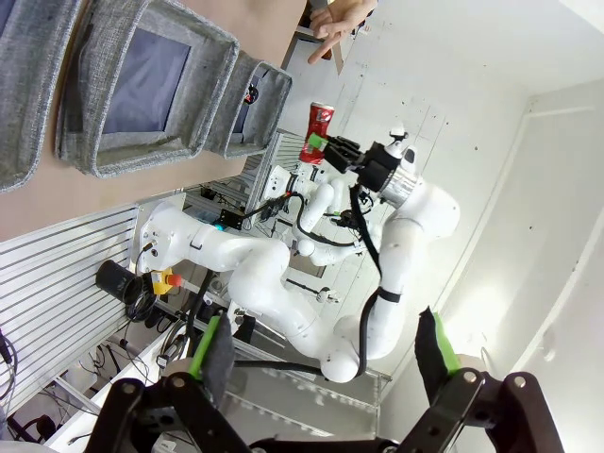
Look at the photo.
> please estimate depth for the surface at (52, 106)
About 30.1 cm
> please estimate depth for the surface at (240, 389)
About 303.1 cm
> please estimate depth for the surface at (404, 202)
About 66.0 cm
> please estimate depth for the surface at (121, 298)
About 75.4 cm
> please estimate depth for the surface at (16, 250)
About 45.2 cm
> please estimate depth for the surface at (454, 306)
About 310.9 cm
